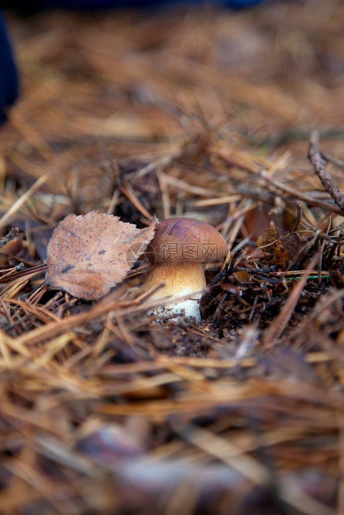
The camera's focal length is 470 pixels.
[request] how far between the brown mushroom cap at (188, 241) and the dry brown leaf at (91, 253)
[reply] 0.047 meters.
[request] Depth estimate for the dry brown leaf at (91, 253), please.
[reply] 0.229 meters.
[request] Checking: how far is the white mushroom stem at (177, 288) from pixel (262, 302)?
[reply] 0.043 meters.
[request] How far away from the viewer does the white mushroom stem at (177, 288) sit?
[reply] 0.236 meters.
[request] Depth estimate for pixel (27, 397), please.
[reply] 0.171 meters.
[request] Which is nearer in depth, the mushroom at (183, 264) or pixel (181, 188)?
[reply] The mushroom at (183, 264).
